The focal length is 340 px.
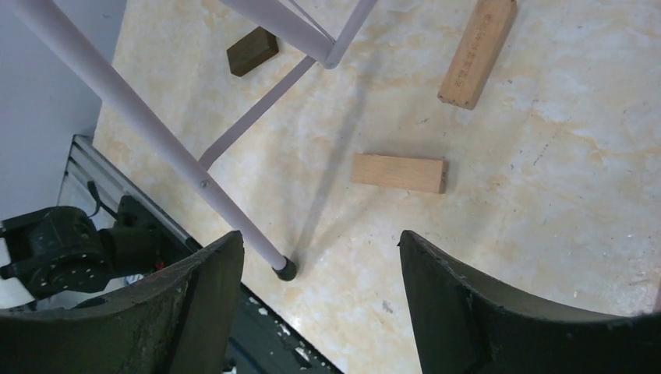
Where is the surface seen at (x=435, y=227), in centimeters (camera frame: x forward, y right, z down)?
(26.4, 8.2, 3.0)

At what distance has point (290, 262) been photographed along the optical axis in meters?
0.329

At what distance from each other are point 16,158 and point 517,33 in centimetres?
71.9

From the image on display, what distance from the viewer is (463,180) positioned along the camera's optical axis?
0.253 meters

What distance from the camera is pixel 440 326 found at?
97mm

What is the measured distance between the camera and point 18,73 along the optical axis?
50.3cm

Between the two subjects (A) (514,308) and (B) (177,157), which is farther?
(B) (177,157)

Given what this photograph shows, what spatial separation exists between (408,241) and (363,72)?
20.8 cm

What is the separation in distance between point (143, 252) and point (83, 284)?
0.072 m

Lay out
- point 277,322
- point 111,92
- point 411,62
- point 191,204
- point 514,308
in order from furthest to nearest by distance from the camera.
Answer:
1. point 191,204
2. point 277,322
3. point 411,62
4. point 111,92
5. point 514,308

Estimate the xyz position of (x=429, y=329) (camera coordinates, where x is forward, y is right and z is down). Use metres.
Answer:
(0.107, 0.032, 0.045)

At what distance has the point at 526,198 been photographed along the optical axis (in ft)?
0.759

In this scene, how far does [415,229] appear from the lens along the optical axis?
27.2 centimetres

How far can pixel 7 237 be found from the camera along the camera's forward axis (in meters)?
0.321

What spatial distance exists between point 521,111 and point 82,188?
25.80 inches

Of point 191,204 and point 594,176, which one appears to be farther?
point 191,204

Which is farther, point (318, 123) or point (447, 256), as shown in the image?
point (318, 123)

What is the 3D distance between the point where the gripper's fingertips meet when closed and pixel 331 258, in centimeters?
17.0

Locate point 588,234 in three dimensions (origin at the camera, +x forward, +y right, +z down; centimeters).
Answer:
(21.3, 16.5, 2.9)

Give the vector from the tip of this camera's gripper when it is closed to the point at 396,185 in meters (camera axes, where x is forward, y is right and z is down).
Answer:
(0.118, 0.056, -0.024)

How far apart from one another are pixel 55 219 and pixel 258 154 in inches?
8.55

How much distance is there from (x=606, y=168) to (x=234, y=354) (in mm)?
376

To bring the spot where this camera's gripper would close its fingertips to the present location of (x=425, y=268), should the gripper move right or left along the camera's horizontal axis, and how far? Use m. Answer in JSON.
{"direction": "right", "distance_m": 0.035}

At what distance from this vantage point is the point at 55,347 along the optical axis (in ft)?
0.157

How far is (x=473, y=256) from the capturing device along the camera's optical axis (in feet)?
0.815

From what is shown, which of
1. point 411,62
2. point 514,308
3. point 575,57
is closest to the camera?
point 514,308

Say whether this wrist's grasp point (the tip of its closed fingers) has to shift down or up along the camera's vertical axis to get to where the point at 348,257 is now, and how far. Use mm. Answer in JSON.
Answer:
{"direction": "down", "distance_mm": 41}
